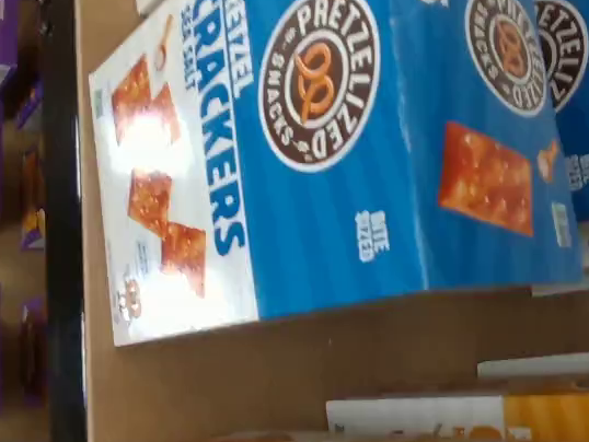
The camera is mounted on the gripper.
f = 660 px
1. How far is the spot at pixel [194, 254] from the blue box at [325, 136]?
Around 3 in.
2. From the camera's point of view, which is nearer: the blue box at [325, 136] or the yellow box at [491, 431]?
I'd say the blue box.
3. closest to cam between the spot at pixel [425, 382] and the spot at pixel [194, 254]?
Closer: the spot at pixel [194, 254]
